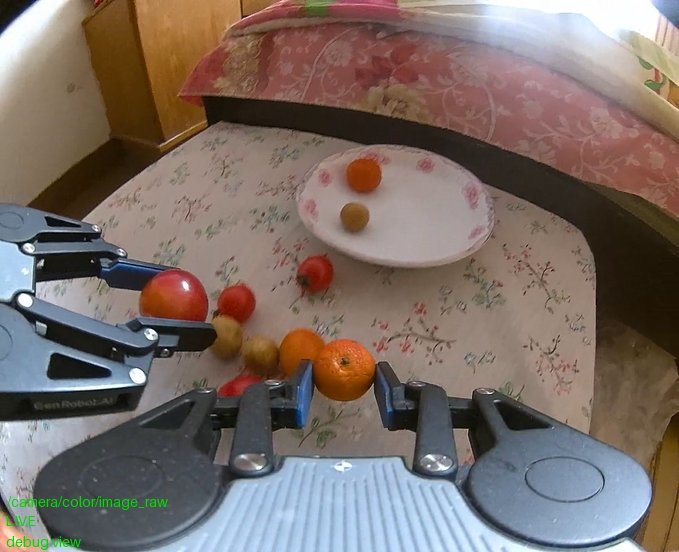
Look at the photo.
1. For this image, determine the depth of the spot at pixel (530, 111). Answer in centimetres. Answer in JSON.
{"value_cm": 25.0}
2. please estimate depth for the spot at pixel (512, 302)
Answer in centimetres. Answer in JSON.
{"value_cm": 23.7}
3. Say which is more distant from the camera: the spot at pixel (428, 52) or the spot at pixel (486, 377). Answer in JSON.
{"value": "spot at pixel (428, 52)"}
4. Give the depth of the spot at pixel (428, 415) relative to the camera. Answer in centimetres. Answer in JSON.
{"value_cm": 7.8}
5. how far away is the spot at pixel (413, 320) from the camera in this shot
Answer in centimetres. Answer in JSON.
{"value_cm": 23.3}
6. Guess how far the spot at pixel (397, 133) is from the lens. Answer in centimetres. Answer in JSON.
{"value_cm": 35.0}
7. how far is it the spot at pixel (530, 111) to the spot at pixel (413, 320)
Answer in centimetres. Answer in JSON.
{"value_cm": 26.1}
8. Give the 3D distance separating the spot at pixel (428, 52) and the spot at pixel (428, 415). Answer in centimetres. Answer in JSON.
{"value_cm": 37.1}
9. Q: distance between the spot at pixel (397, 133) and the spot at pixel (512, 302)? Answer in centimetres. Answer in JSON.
{"value_cm": 24.5}
